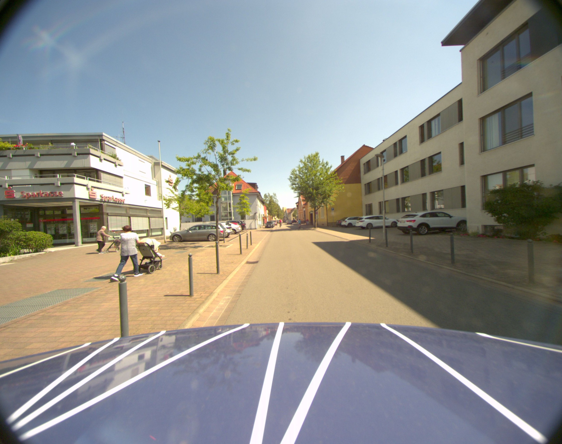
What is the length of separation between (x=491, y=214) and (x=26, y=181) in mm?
27532

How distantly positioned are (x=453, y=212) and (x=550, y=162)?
8.30 meters

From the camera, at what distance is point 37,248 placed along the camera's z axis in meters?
11.5

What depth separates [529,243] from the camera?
8.12 m

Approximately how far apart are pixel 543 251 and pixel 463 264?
3.59 meters

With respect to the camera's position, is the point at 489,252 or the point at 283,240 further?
the point at 283,240

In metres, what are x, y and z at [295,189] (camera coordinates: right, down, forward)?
(2.04, -5.14, 29.15)

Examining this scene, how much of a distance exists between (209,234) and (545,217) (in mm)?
18325

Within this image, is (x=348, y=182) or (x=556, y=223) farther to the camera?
(x=348, y=182)

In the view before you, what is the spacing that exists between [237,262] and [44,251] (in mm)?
12646

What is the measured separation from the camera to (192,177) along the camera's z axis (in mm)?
11638

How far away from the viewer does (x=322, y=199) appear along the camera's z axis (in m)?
30.3

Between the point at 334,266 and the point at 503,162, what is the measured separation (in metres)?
11.0

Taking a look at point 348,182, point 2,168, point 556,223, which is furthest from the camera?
point 348,182

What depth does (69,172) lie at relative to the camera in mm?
16367

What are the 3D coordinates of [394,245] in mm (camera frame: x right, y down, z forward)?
(5873, 1138, 10360)

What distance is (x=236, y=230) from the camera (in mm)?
24438

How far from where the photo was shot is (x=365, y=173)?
104ft

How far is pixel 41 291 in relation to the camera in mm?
5172

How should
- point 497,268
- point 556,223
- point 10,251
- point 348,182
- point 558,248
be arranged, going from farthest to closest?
1. point 348,182
2. point 10,251
3. point 556,223
4. point 558,248
5. point 497,268

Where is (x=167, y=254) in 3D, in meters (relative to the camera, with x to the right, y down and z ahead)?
(-6.28, 1.65, 10.81)

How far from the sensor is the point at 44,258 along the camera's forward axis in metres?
10.7

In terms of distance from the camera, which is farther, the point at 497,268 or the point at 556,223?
the point at 556,223
